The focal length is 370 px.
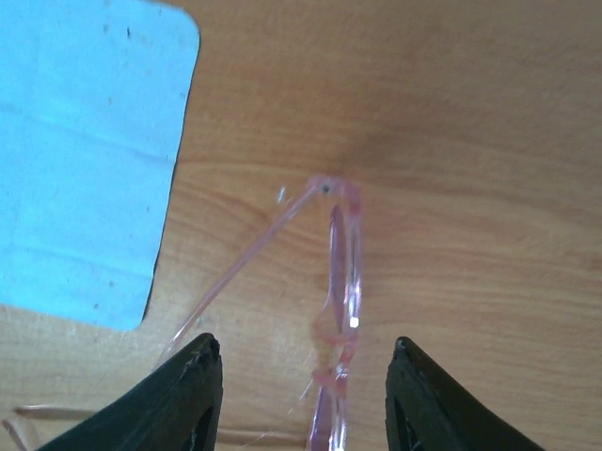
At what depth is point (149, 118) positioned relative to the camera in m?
0.15

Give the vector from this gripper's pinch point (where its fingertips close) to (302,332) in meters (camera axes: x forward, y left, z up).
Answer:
(0.076, 0.001, -0.018)

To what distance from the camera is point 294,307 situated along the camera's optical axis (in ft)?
0.55

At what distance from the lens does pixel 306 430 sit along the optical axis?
183 mm

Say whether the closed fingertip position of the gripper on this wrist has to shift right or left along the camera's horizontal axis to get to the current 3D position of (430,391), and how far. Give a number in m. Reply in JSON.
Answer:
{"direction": "right", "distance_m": 0.022}

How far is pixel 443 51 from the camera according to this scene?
14.7 cm

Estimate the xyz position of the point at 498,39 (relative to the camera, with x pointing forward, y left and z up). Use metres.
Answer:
(0.147, -0.080, 0.074)

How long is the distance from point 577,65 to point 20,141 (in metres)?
0.23

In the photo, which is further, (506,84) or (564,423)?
(564,423)

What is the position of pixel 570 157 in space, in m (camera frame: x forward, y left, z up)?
(0.157, -0.117, 0.029)

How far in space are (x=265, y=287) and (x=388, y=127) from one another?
88 millimetres

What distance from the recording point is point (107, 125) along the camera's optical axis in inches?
5.92

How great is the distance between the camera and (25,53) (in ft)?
0.47

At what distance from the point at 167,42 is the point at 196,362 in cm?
12.5

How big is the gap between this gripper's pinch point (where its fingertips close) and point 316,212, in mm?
75

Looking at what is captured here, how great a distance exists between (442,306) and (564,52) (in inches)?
4.66

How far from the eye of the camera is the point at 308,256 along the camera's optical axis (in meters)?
0.16

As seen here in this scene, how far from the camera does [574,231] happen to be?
16.4 centimetres

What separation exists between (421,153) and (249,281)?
0.09m

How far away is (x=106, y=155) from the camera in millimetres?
153

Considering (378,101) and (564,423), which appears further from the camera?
(564,423)

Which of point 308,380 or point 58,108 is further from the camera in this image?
point 308,380

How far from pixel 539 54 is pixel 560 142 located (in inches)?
1.47

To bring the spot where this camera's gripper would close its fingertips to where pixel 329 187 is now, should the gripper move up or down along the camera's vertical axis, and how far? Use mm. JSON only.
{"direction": "up", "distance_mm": 48}

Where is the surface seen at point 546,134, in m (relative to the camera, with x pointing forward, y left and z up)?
(0.155, -0.105, 0.038)
